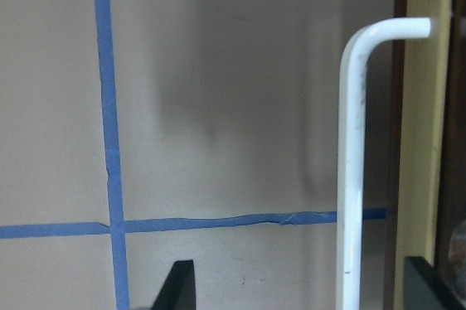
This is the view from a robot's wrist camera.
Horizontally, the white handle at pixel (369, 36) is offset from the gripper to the right.
